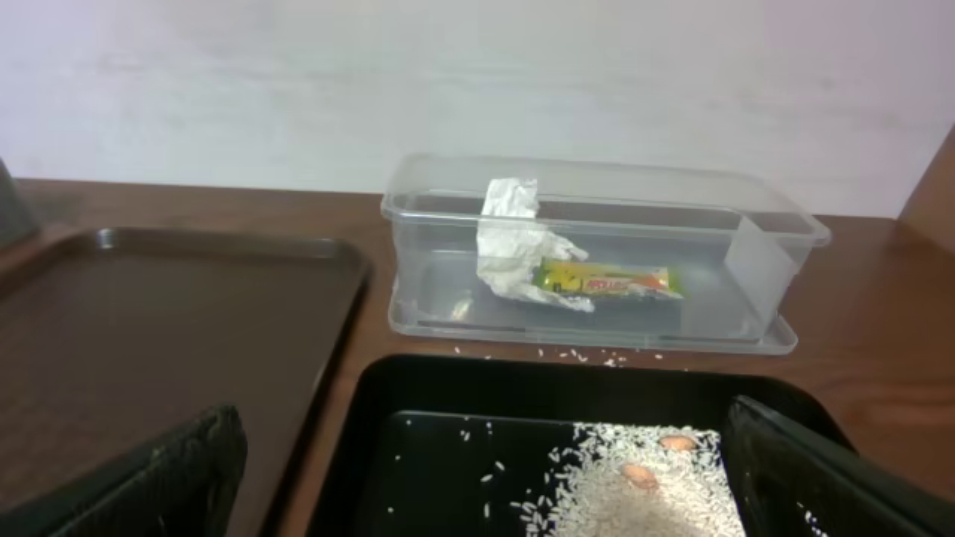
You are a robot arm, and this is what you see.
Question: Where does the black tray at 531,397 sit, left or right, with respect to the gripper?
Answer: right

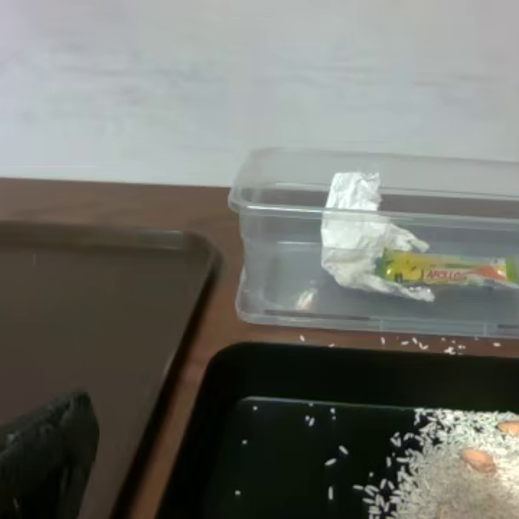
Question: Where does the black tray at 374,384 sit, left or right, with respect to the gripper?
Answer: right

